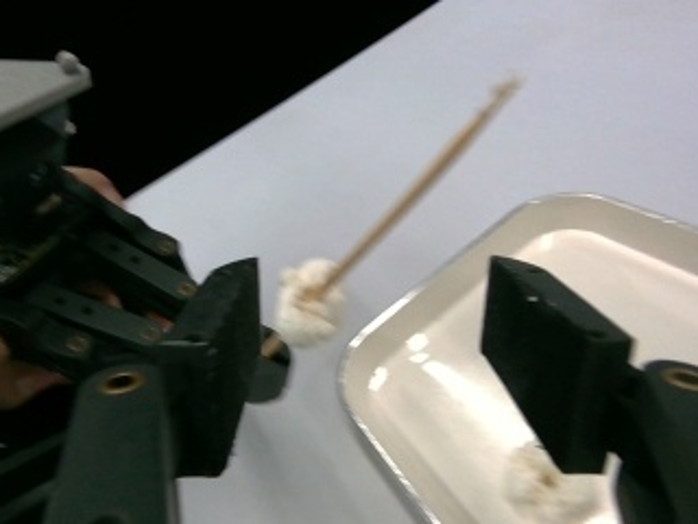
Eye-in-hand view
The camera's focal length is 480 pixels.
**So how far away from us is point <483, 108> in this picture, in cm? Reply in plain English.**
34.1 cm or so.

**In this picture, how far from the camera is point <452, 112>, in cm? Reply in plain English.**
The camera is 35.7 cm from point <452, 112>.

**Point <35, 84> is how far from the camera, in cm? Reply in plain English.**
I'd say 13.7 cm.

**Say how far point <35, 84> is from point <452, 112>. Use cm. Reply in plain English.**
It comes to 28.4 cm.

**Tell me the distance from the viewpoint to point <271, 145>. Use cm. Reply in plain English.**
It's 43.5 cm away.

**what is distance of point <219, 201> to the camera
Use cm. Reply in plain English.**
Around 39.6 cm.

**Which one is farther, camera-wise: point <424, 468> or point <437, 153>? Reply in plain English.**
Point <437, 153> is the more distant one.

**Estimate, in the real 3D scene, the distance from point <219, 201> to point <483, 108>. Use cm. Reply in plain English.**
It comes to 22.0 cm.

